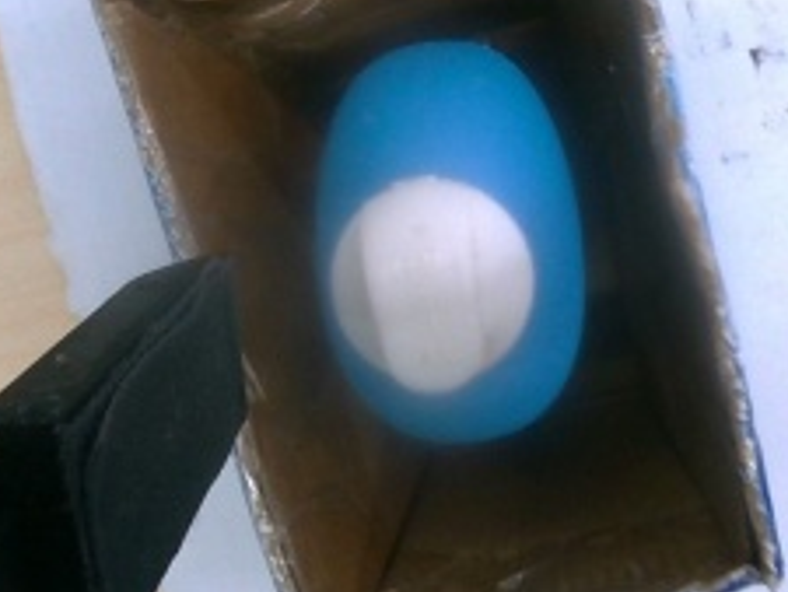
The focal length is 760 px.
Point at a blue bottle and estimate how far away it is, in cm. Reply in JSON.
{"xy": [453, 257], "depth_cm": 11.4}
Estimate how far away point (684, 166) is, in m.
0.144
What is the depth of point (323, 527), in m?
0.176
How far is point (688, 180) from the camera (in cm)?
14.4
